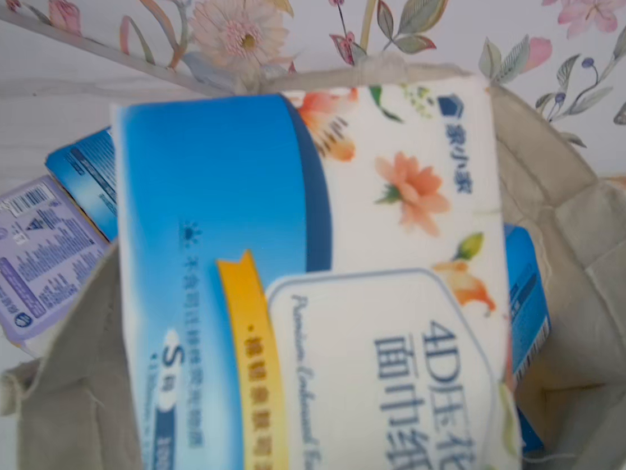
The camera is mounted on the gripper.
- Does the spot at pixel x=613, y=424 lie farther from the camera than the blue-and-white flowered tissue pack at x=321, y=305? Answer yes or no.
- Yes.
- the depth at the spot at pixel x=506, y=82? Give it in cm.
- Depth: 47.9 centimetres.
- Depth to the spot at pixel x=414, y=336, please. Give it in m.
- Roughly 0.066 metres from the viewpoint.
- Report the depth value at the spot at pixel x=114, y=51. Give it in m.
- Approximately 0.605 metres.
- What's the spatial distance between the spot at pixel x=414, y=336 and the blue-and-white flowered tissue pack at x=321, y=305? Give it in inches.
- Looks like 0.7 inches.
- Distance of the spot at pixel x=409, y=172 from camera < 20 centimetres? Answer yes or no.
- Yes.
